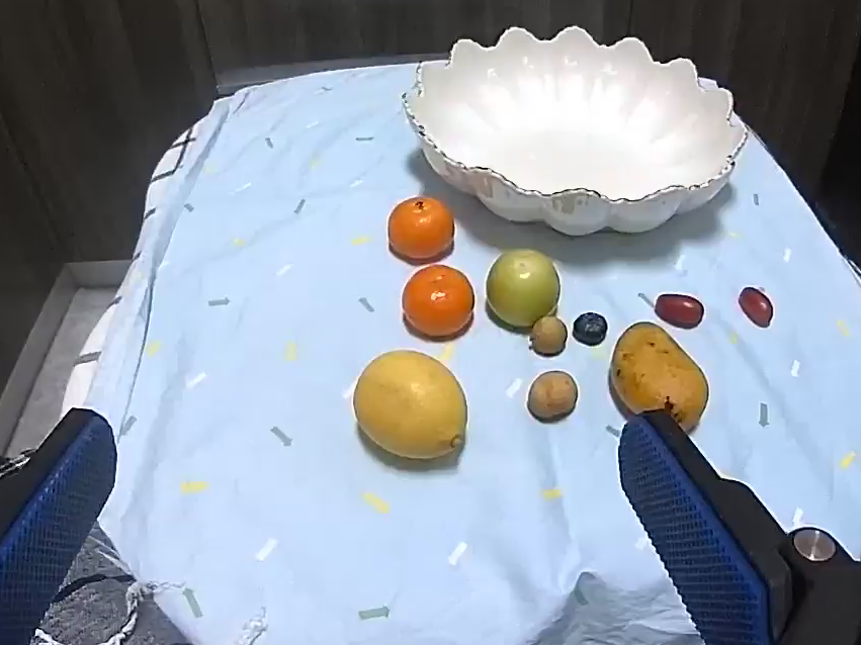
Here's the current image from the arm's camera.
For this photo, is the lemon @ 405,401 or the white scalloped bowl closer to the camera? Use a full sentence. Between the lemon @ 405,401 and the white scalloped bowl, the one closer to the camera is the lemon.
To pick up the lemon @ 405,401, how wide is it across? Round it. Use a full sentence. Edge to edge, the lemon @ 405,401 spans 6 cm.
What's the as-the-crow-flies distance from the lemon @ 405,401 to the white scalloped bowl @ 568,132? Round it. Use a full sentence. The Euclidean distance from the lemon @ 405,401 to the white scalloped bowl @ 568,132 measures 36 cm.
